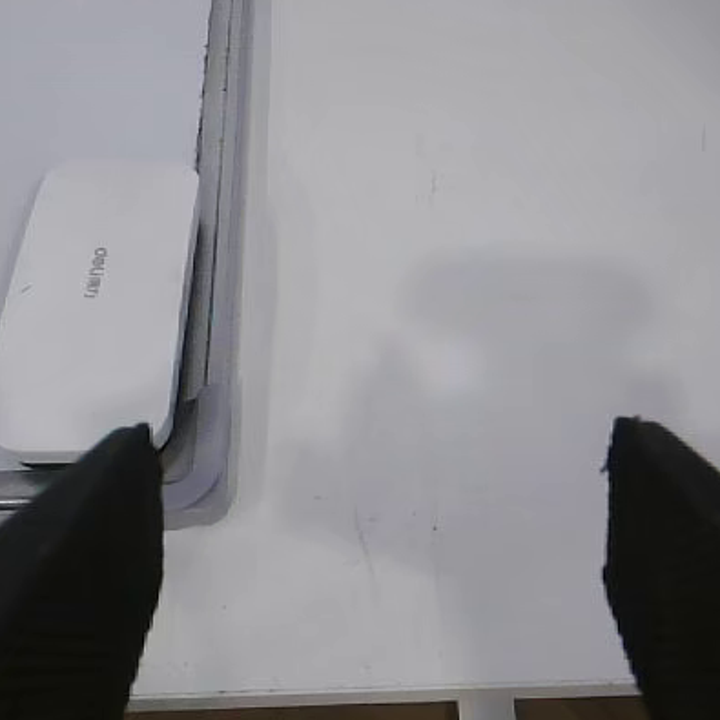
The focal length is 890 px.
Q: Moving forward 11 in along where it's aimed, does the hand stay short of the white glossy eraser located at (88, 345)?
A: No.
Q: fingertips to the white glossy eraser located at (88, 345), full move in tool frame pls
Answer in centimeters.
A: It's 9.8 cm to the left, 7.2 cm down and 17.8 cm forward.
